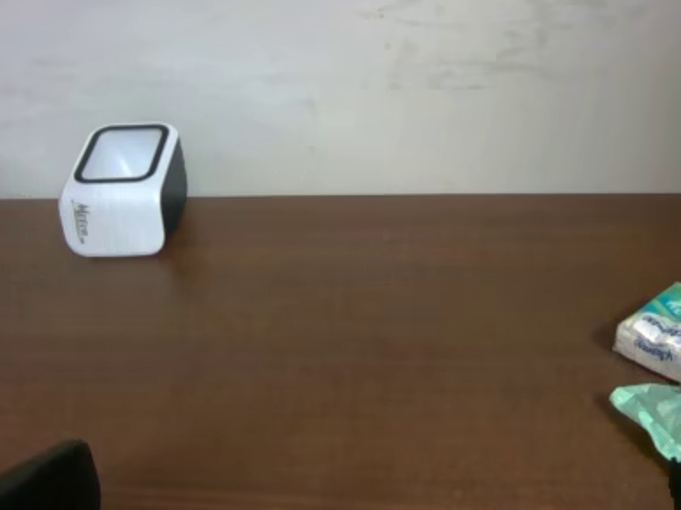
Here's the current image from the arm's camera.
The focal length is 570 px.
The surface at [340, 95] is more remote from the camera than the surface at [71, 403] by 21.3 cm.
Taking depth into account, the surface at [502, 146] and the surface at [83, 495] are 55.4 cm apart.
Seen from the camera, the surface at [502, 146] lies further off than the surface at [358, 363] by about 20.3 cm.
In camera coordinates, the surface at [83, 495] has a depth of 9.4 cm.
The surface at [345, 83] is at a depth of 56.9 cm.
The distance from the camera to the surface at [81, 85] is 59.7 cm.
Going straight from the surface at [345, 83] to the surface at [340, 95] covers 1.3 cm.
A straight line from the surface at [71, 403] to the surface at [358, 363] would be 18.0 cm long.
